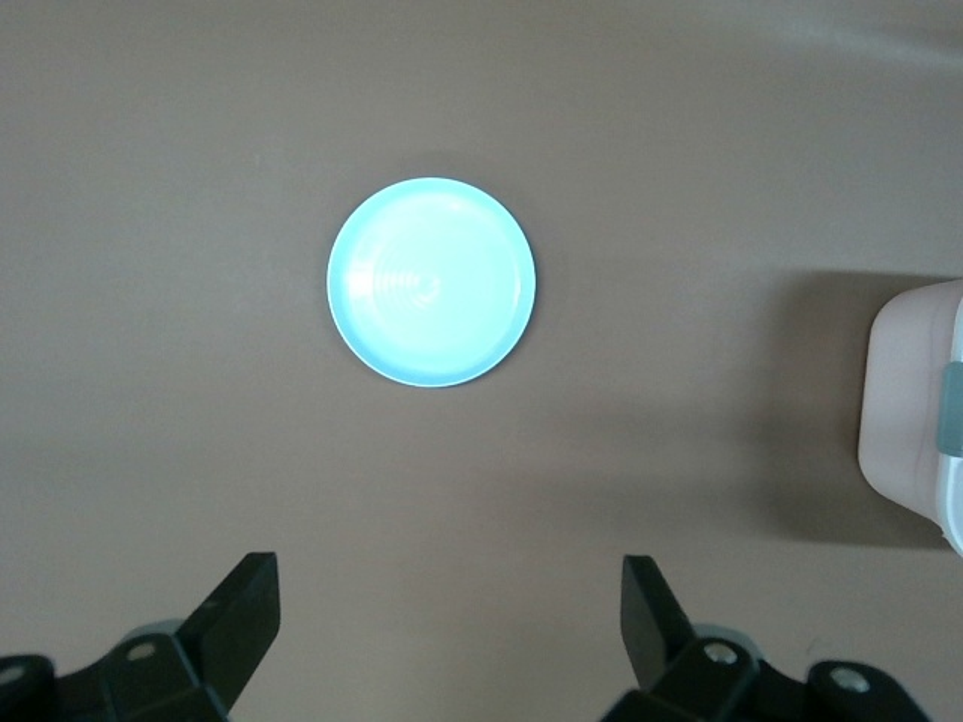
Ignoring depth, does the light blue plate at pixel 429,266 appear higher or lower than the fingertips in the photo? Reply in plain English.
The light blue plate at pixel 429,266 is higher in the photo.
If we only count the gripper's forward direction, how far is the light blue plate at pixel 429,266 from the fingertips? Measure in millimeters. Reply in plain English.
375 mm from the fingertips.
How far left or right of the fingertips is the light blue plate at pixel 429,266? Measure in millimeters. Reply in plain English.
Just about 42 mm left.
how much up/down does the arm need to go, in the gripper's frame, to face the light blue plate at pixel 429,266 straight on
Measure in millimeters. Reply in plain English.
121 mm up relative to the gripper axis.
